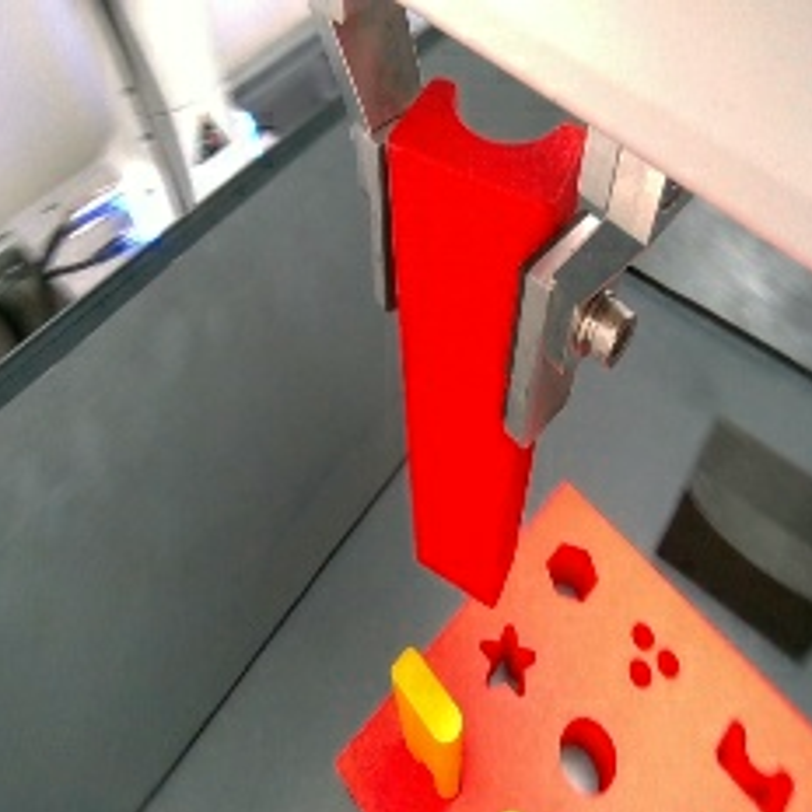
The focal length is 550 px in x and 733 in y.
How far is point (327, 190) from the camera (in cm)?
45.4
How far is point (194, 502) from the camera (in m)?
0.394
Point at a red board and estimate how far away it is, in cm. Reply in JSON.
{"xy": [467, 211], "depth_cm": 13.5}
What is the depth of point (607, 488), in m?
0.487
